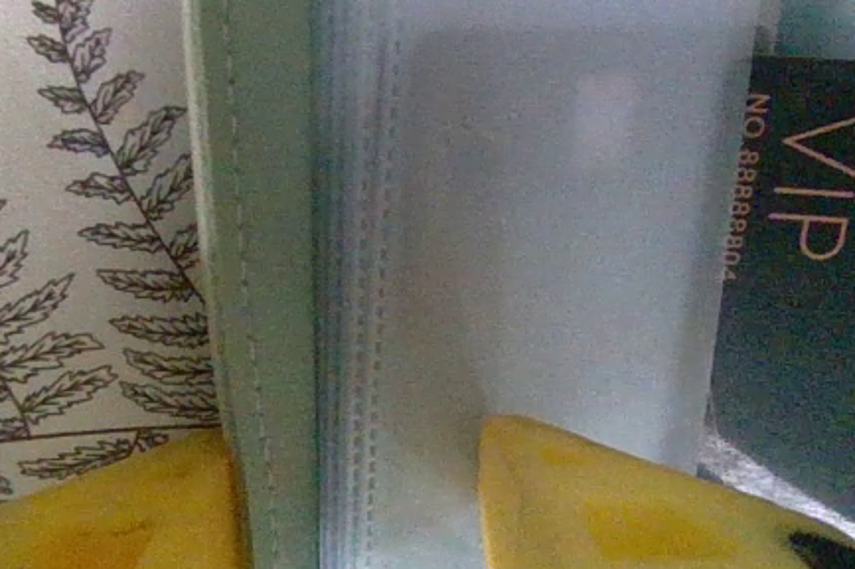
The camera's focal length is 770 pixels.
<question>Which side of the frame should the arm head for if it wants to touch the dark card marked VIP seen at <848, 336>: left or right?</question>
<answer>right</answer>
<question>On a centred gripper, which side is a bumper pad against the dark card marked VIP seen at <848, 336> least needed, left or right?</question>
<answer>left</answer>
